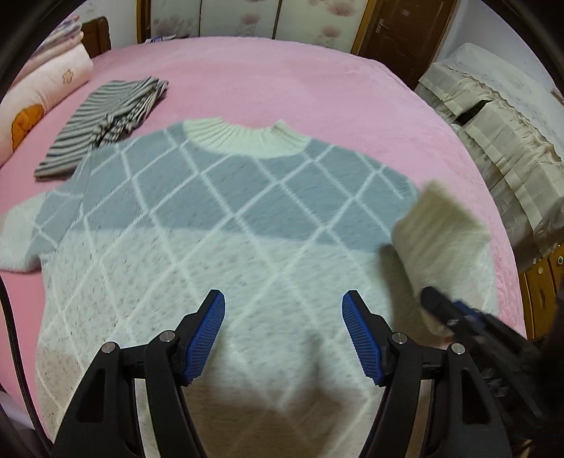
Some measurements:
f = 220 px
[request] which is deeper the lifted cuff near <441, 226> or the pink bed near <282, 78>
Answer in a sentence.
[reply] The pink bed is deeper.
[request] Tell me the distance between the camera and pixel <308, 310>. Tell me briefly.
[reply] About 6.8 inches from the camera.
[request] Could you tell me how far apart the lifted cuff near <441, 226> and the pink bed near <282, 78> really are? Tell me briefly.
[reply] Best guess: 20.5 inches.
